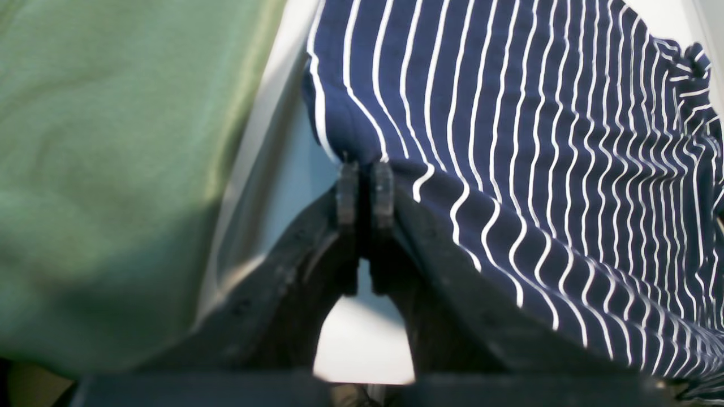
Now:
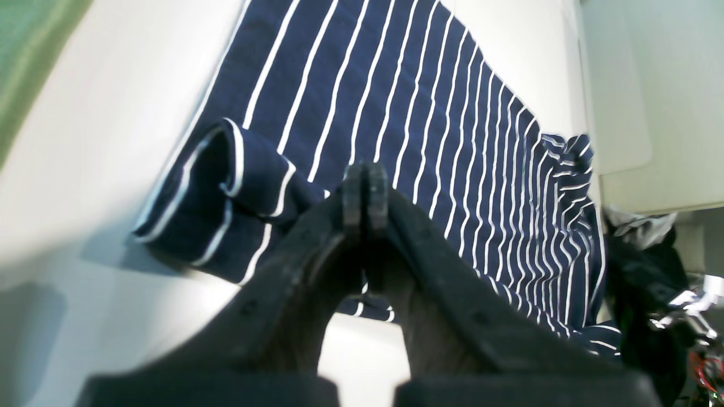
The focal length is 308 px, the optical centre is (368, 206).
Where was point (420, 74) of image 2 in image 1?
[535, 38]
